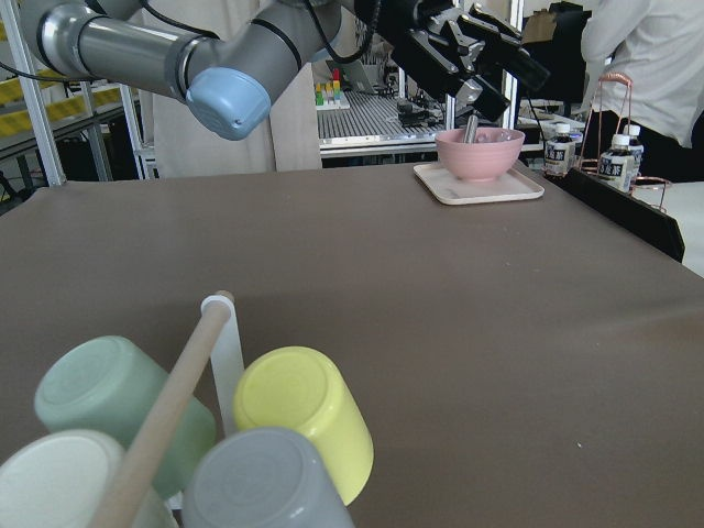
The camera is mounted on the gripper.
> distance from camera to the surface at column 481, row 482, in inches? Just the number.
15.4
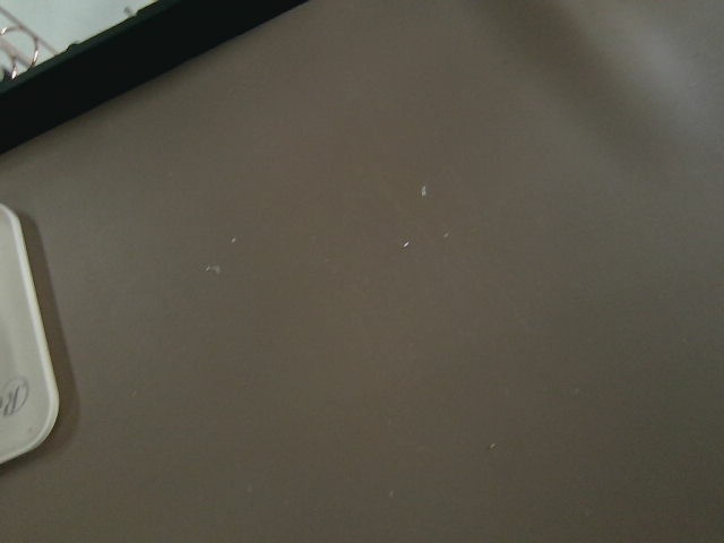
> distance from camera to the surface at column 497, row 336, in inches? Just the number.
13.3
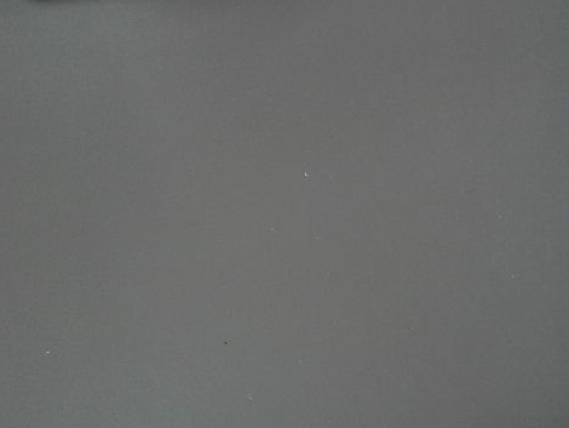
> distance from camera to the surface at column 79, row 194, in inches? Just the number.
15.5
